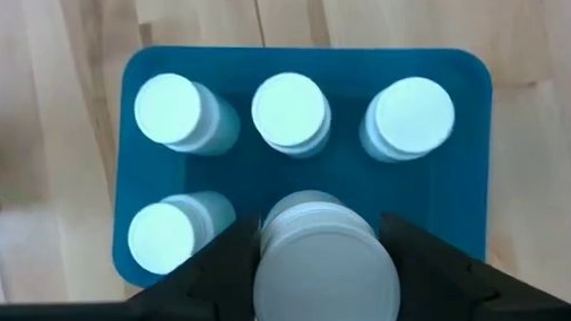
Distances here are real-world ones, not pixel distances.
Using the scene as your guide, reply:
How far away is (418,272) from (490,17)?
0.22 meters

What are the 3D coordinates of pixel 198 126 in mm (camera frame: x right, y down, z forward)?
(-44, -17, 185)

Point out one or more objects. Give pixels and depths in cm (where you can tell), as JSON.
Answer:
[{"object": "pill bottle", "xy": [323, 274], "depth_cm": 8.0}, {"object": "basket", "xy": [465, 184]}]

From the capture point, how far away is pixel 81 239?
0.862ft

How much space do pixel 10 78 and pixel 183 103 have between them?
0.18 m

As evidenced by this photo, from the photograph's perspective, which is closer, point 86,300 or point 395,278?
point 395,278

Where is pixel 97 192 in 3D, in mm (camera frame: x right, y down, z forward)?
(-135, 23, 262)

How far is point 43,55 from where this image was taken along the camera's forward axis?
0.27m

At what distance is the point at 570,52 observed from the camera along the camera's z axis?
229 millimetres

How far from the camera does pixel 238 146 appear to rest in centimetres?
24.7

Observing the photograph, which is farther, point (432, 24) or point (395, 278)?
point (432, 24)

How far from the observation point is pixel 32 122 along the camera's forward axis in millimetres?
270

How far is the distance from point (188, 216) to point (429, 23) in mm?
194

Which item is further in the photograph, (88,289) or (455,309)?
(88,289)

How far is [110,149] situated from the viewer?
261mm

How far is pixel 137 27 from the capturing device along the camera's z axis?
26.3 cm

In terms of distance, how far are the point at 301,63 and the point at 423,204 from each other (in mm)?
118

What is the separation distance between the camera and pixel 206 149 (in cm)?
21.3
